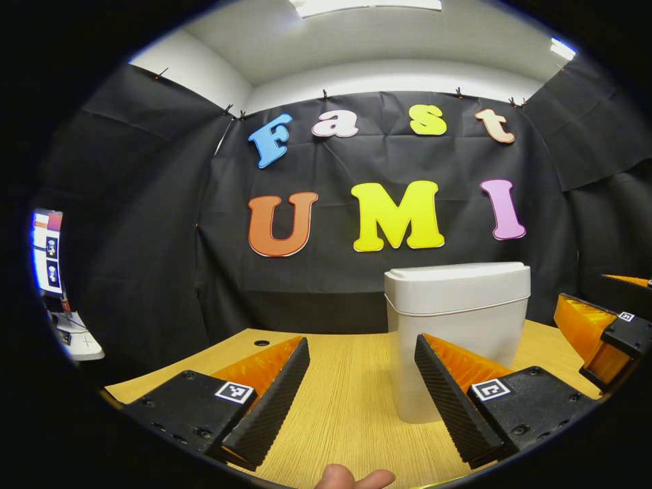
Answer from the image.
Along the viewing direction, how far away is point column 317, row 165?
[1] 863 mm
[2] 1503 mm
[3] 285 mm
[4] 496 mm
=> 1
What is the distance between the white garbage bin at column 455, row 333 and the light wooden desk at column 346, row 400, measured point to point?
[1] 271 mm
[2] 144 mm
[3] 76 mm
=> 1
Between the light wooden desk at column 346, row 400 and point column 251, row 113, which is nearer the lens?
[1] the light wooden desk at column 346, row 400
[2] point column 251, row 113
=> 1
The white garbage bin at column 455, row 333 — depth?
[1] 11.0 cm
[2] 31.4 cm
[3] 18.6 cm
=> 3
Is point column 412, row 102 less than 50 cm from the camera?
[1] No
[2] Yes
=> 1
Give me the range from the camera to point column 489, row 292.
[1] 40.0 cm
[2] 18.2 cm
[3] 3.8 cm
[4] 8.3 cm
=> 2
